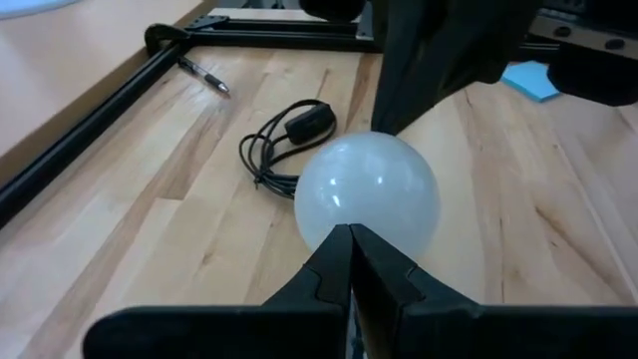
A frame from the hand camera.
Input: Distance of the spot at pixel (187, 111) from camera < 100 centimeters?
a. Yes
b. No
Output: a.
Input: Distance of the spot at pixel (287, 26) from camera < 30 centimeters?
a. No
b. Yes
Output: a.
Input: Distance of the spot at pixel (516, 58) from camera < 100 centimeters?
a. Yes
b. No
Output: a.
Input: Distance of the spot at pixel (265, 175) from camera < 10 centimeters?
a. Yes
b. No
Output: b.
Input: Distance of the spot at pixel (401, 21) from camera < 30 centimeters?
a. Yes
b. No
Output: a.
